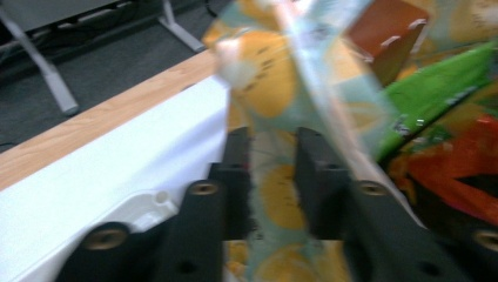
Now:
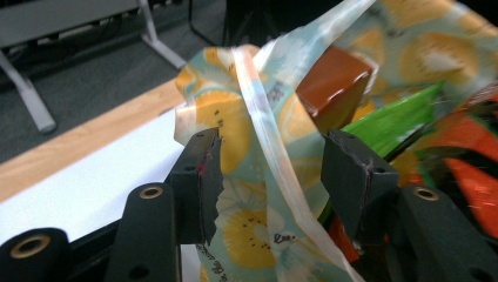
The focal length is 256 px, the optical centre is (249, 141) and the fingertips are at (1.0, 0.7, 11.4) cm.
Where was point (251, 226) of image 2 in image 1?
[289, 184]
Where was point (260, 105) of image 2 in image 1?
[307, 43]
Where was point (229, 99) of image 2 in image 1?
[272, 38]
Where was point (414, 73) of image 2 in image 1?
[470, 28]
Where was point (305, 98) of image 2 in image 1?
[356, 43]
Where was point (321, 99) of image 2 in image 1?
[374, 45]
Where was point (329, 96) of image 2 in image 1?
[384, 42]
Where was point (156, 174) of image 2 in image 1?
[187, 141]
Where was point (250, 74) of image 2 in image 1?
[293, 13]
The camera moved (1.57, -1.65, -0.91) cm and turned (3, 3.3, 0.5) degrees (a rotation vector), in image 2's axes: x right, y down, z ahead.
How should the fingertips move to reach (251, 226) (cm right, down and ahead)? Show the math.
Same point in image 1: (289, 184)
Lens distortion: small
Corrected for the turn = (289, 184) rotated by (-3, -3.3, -0.5) degrees = (275, 197)
Disparity in y = 197 - 226 = -29 px
Pixels from centre = 197 - 141 = 56 px
Depth = (focal length * move down - pixels from centre * move ahead) / disparity = (256 * (-1.65) - 56 * (-0.91)) / (-29) = (-422.4 - (-50.96)) / (-29) = -371.44 / (-29) = 12.8 cm
Right of the camera = (x - centre x) * depth / focal length = (251 - 249) * 12.8 / 256 = 0.1 cm
Down from the camera = (y - centre y) * depth / focal length = (226 - 141) * 12.8 / 256 = 4.2 cm
From the fingertips = (right, down, depth) - fingertips = (0.1, 4.2, 12.8) - (1.0, 0.7, 11.4) = (-0.9, 3.5, 1.4) cm
Is that point where the fingertips would close? no
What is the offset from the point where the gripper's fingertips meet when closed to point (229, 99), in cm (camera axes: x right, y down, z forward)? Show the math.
Same point in image 1: (272, 38)
Lens distortion: small
Corrected for the turn = (272, 38) rotated by (-3, -3.3, -0.5) degrees = (256, 53)
Disparity in y = 53 - 99 = -46 px
Pixels from centre = 53 - 141 = -88 px
Depth = (focal length * move down - pixels from centre * move ahead) / disparity = (256 * (-1.65) - (-88) * (-0.91)) / (-46) = (-422.4 - 80.08) / (-46) = -502.48 / (-46) = 10.9 cm
Right of the camera = (x - centre x) * depth / focal length = (229 - 249) * 10.9 / 256 = -0.9 cm
Down from the camera = (y - centre y) * depth / focal length = (99 - 141) * 10.9 / 256 = -1.8 cm
From the fingertips = (right, down, depth) - fingertips = (-0.9, -1.8, 10.9) - (1.0, 0.7, 11.4) = (-1.9, -2.5, -0.5) cm
Is that point where the fingertips would close? no
